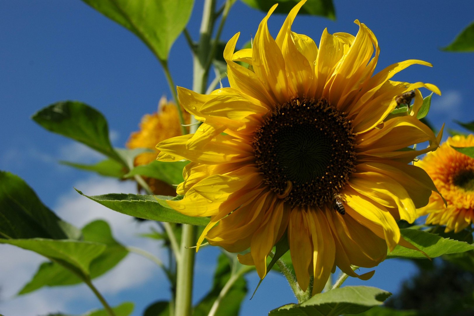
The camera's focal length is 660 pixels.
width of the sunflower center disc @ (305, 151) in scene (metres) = 0.068
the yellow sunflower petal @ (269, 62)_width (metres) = 0.020
